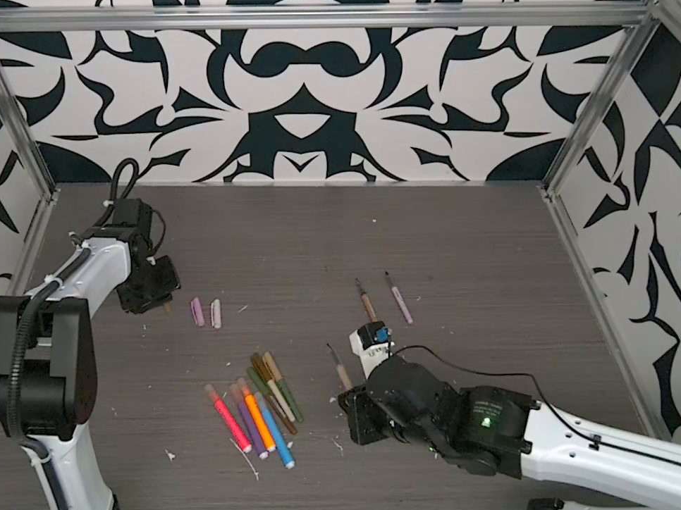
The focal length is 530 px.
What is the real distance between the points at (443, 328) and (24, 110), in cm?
95.7
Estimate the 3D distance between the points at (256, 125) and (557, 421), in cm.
82.8
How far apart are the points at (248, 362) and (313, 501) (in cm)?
25.1
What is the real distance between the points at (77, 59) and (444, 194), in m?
0.846
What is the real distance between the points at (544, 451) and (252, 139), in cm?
85.1
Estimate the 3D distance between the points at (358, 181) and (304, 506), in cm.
73.3
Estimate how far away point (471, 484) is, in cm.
81.9
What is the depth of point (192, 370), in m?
0.950
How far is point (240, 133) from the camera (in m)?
1.177
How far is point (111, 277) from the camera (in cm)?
67.2
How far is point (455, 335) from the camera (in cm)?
99.8
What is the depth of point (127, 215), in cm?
80.2
